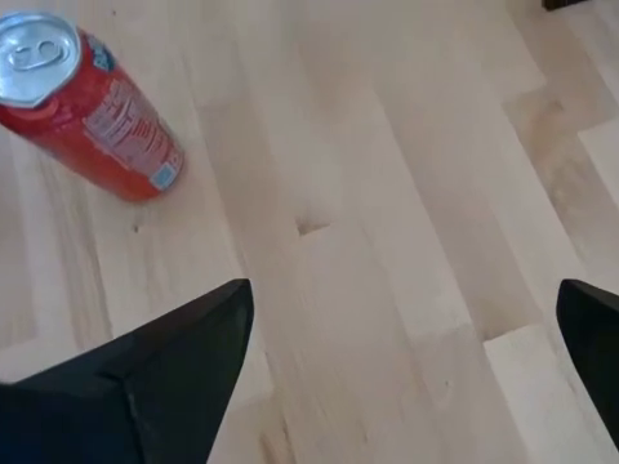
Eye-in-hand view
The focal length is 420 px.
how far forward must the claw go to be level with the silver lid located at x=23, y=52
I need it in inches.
5.0 inches.

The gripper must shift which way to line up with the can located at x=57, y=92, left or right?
Left.

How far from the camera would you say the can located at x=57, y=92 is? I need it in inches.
8.0 inches.

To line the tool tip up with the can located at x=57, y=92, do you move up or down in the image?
Up.

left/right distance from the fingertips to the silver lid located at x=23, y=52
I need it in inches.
Left 7.2 inches.

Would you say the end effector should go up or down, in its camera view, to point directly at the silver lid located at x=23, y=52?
Up.

